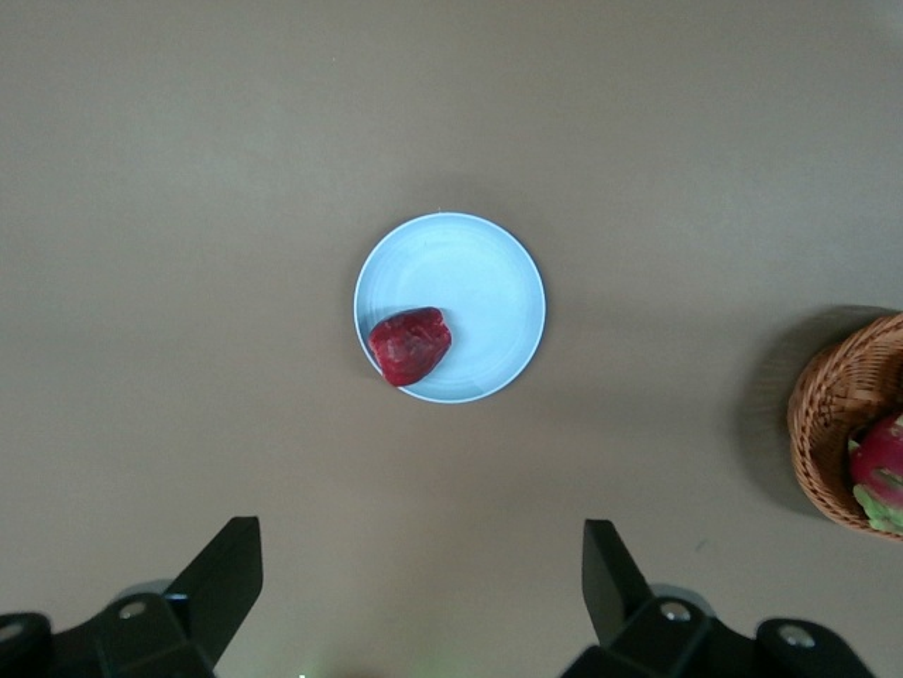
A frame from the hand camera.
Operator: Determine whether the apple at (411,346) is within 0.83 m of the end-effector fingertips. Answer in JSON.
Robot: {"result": true}
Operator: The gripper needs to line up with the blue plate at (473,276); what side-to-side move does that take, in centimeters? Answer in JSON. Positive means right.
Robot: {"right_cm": 2.8}
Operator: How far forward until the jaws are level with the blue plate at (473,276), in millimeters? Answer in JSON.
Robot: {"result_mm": 430}
